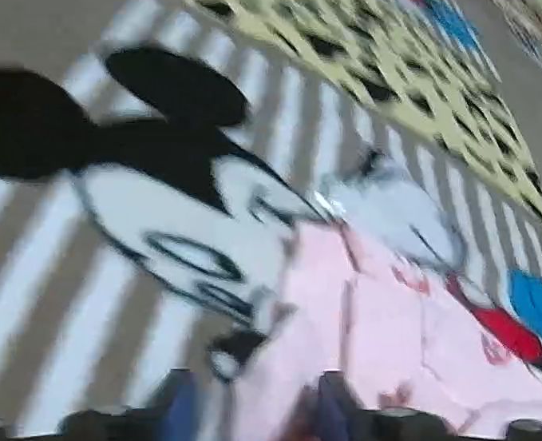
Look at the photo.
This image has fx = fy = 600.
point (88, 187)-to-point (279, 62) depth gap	15.0 centimetres
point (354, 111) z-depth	35.0 centimetres
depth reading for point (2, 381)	13.8 centimetres
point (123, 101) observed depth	24.6 centimetres
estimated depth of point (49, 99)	22.4 centimetres
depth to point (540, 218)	40.1 centimetres
